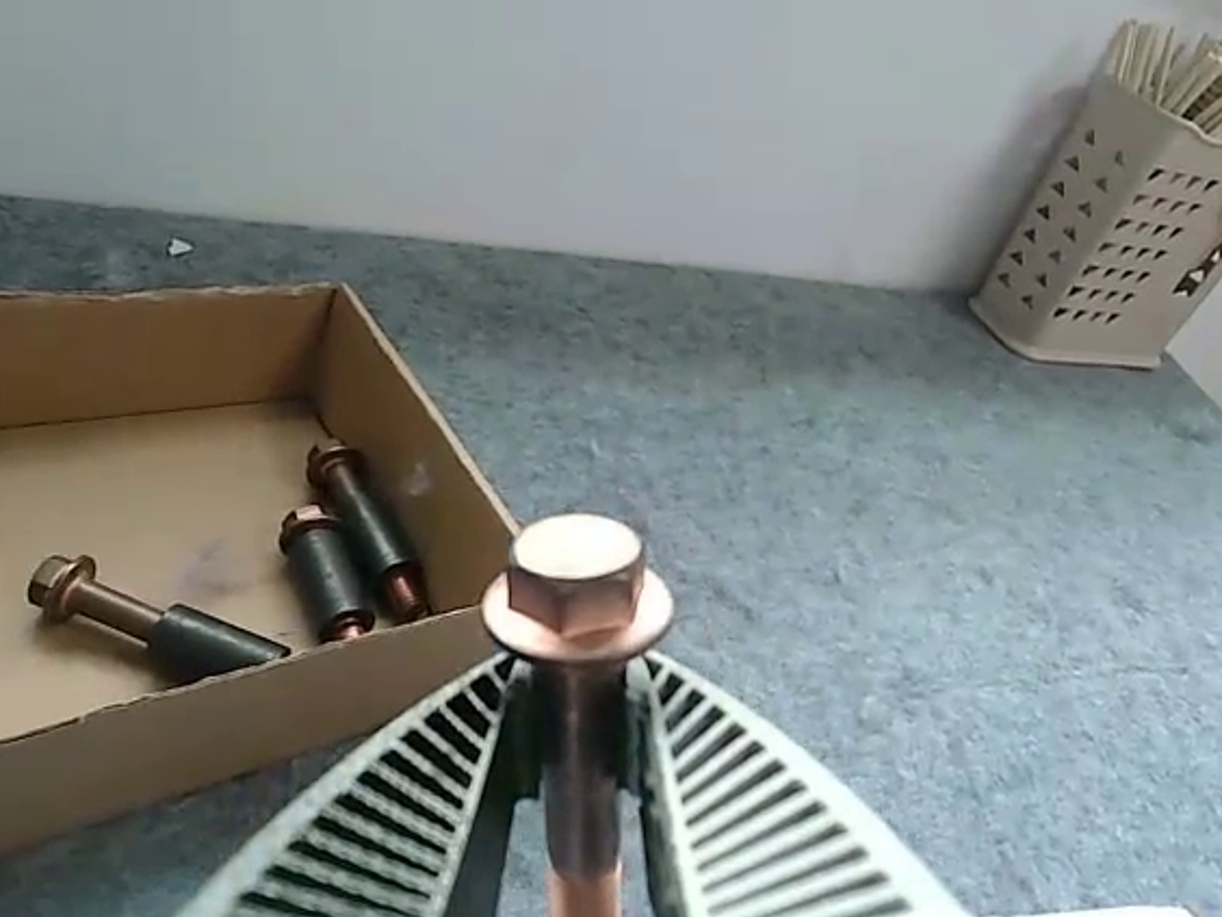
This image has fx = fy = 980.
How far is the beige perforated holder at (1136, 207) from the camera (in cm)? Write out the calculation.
Actual size ≈ 15.4 cm
Edges: (1067, 360), (1197, 130)
Size in the image = √((1197 - 1067)² + (360 - 130)²) = 264 px
Depth = focal length · actual size / size in the image = 980 · 15.4 / 264 = 57.2 cm
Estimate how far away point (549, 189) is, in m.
0.51
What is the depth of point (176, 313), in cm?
32.3
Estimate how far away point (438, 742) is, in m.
0.11
